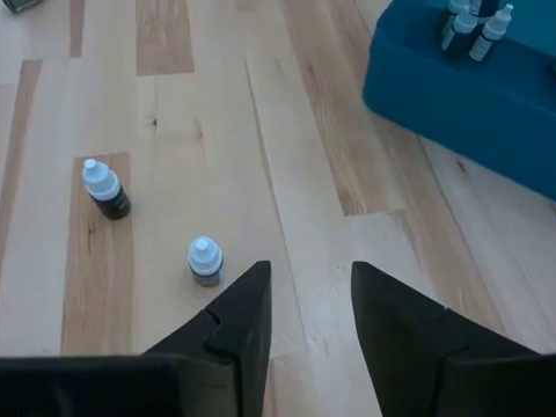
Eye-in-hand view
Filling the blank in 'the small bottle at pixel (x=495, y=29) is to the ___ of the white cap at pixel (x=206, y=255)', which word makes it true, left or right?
Right.

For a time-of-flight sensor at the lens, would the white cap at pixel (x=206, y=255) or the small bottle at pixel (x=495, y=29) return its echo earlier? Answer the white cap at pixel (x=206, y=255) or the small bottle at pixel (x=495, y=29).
The white cap.

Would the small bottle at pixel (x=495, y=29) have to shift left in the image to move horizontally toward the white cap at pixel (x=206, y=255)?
Yes.

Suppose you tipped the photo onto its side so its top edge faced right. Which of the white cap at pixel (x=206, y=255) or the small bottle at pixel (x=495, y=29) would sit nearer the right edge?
The small bottle.

